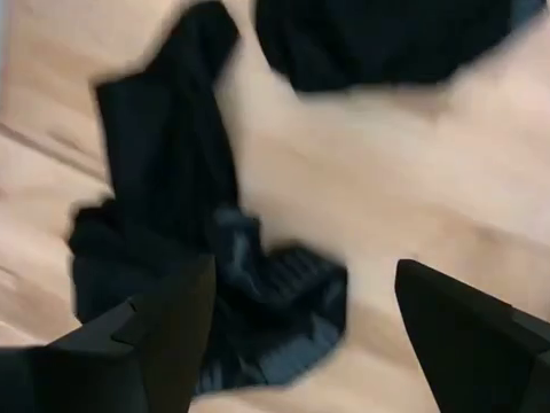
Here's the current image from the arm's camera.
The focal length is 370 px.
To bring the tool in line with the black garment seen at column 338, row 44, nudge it right.
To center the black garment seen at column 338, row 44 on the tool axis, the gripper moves 28 mm right and 71 mm up.
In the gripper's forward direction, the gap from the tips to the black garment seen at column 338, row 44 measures 147 mm.
